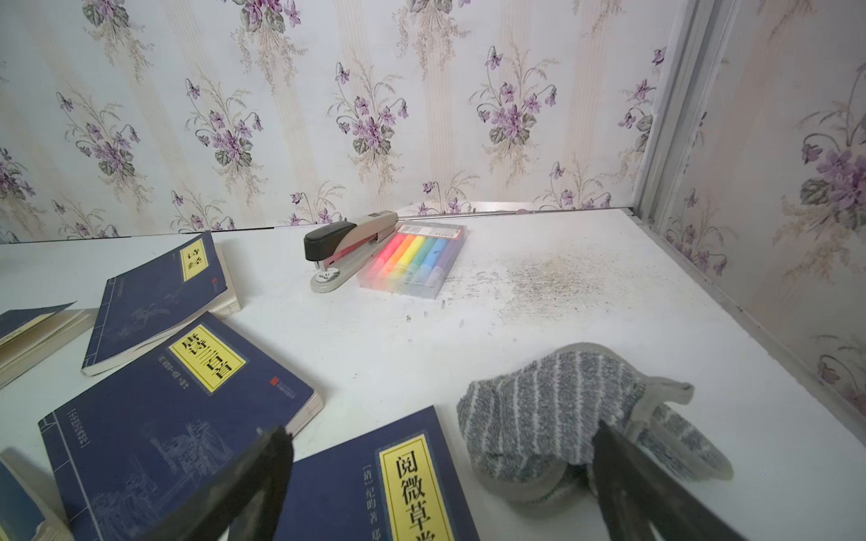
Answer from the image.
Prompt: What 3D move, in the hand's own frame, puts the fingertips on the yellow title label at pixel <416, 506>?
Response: 0.009 m to the left, 0.107 m down, 0.039 m forward

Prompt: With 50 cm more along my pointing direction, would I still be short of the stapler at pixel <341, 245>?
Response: no

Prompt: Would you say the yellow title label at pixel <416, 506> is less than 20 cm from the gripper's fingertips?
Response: yes

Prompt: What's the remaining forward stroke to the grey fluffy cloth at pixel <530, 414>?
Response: 0.061 m

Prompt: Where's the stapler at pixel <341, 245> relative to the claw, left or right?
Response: left

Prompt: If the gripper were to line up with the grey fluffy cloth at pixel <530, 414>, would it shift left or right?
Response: right

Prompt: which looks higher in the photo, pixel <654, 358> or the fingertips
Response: pixel <654, 358>

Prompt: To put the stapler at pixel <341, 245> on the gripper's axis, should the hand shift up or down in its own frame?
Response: down

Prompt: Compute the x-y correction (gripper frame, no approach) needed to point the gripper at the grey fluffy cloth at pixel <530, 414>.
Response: 0.057 m to the right, 0.060 m down

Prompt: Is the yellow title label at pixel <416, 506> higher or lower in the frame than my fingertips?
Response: lower

